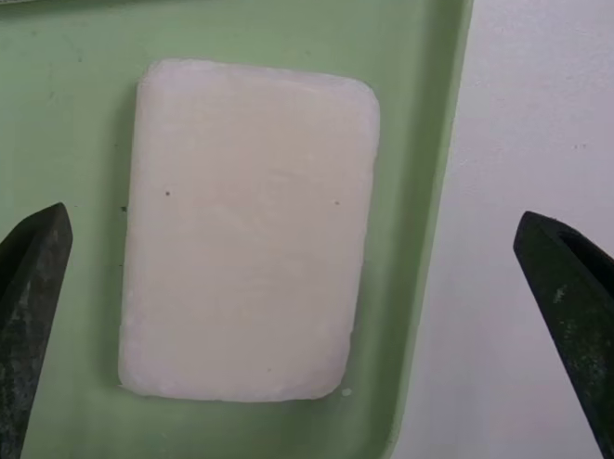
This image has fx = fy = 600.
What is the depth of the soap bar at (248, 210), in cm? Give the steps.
Real span ≈ 8.4 cm
Edges: (231, 401), (262, 67)
Span in the image = √((262 - 231)² + (401 - 67)²) = 335 px
Depth = focal length · real span / span in the image = 600 · 8.4 / 335 = 15.0 cm
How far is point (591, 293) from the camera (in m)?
0.096
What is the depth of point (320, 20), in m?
0.166
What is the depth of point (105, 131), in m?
0.165
